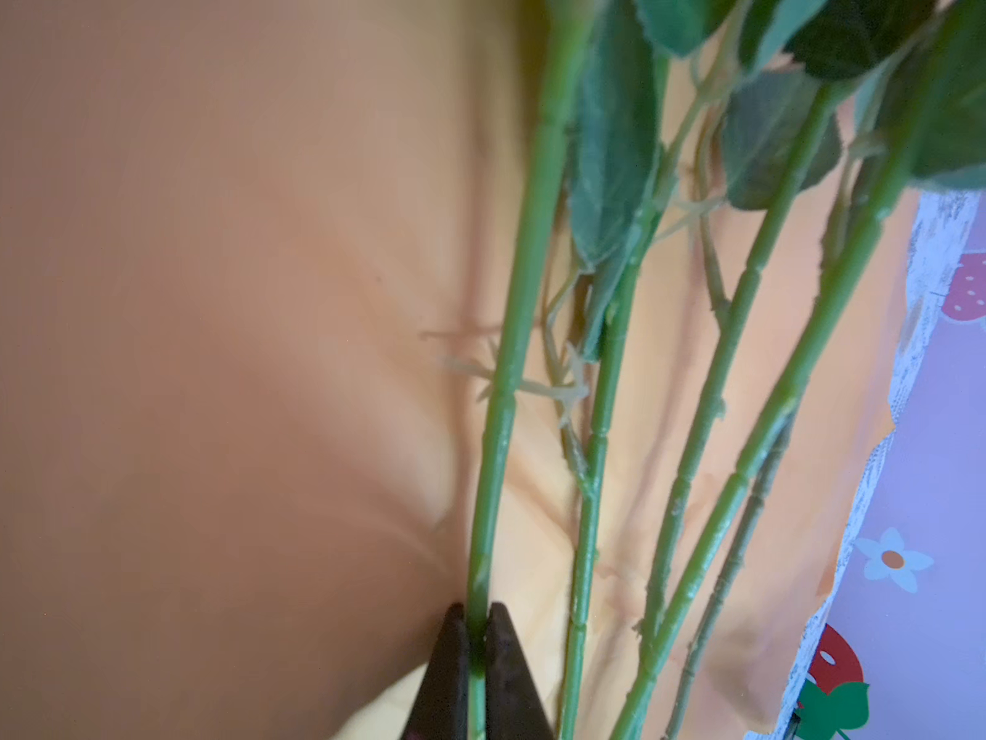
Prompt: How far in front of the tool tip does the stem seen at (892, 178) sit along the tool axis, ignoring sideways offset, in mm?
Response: 21 millimeters

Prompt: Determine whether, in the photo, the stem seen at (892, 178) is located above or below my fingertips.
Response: above

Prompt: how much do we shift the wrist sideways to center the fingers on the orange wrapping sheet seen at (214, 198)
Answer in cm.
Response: left: 2.9 centimeters

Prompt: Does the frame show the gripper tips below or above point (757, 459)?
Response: below

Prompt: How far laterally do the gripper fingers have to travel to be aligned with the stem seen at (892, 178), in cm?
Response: right: 7.6 centimeters

